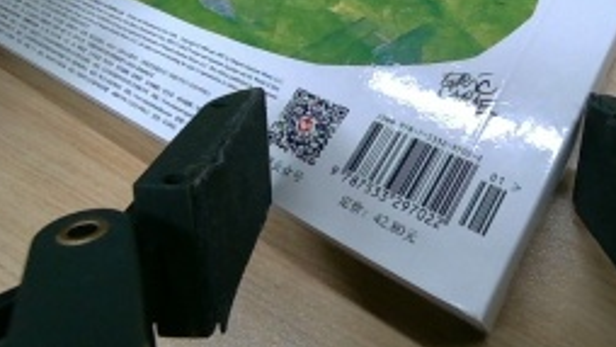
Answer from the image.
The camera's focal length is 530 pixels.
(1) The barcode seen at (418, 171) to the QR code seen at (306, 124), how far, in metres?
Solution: 0.024 metres
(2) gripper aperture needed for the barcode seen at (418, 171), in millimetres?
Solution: 11 millimetres
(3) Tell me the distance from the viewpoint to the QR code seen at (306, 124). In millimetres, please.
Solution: 102 millimetres
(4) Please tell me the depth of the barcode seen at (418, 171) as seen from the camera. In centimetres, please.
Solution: 9.3 centimetres
